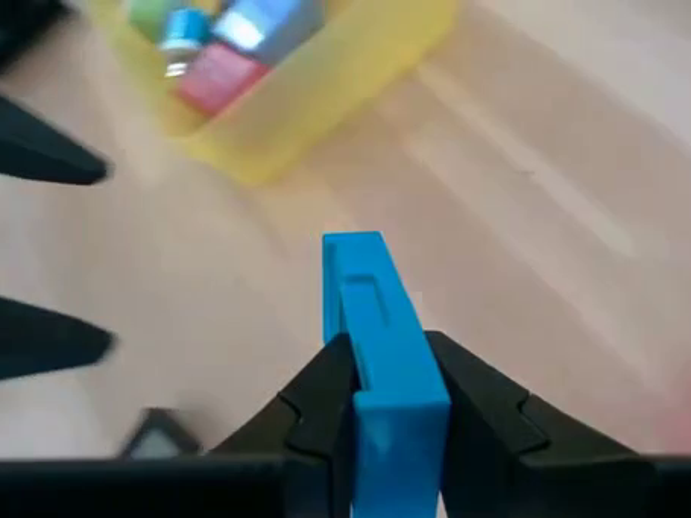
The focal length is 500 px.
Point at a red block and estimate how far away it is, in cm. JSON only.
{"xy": [222, 73], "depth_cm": 30.5}
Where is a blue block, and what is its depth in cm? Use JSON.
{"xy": [401, 403], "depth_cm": 7.6}
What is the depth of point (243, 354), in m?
0.27
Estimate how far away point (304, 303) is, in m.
0.27
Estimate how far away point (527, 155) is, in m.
0.25
